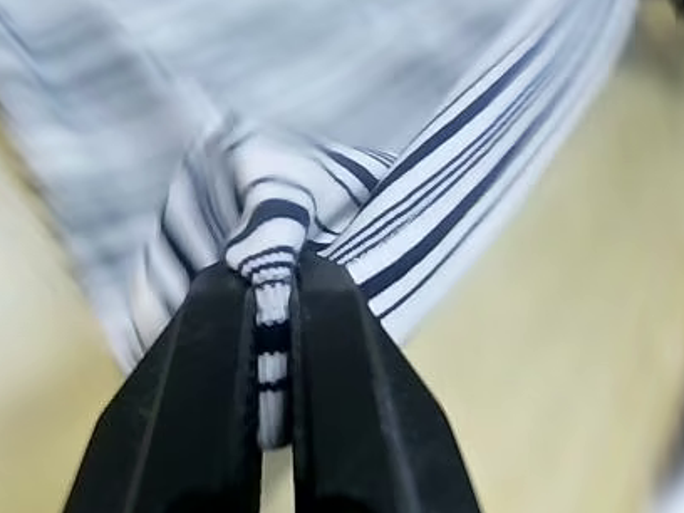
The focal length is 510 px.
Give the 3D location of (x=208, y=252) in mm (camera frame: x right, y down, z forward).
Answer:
(-31, -1, 115)

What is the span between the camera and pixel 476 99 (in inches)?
7.94

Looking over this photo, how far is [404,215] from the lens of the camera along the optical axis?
150 millimetres

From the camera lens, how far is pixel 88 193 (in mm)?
118

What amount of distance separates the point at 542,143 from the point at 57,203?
0.19m

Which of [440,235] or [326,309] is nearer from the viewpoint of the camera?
[326,309]

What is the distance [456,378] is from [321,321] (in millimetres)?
104

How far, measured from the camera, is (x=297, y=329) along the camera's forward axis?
0.07 meters

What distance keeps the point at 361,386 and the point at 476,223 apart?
12.7cm

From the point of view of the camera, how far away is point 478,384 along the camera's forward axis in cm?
17.0

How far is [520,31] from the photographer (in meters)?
0.24

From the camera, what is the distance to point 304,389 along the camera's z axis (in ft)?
0.20

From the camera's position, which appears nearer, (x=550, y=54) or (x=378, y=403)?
(x=378, y=403)

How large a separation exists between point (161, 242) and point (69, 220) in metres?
0.02

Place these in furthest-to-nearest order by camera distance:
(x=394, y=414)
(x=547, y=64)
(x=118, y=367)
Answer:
(x=547, y=64) > (x=118, y=367) > (x=394, y=414)

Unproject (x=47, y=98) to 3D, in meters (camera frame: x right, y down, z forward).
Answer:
(-0.076, -0.041, 0.122)

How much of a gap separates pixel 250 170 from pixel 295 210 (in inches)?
0.76

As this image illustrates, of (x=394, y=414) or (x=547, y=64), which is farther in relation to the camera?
(x=547, y=64)

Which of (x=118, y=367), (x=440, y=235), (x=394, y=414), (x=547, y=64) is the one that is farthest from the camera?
(x=547, y=64)

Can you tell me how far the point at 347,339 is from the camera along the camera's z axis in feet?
0.23

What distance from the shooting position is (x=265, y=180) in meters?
0.12

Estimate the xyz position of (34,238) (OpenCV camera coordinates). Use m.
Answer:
(-0.076, -0.004, 0.119)

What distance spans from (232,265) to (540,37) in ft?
0.71
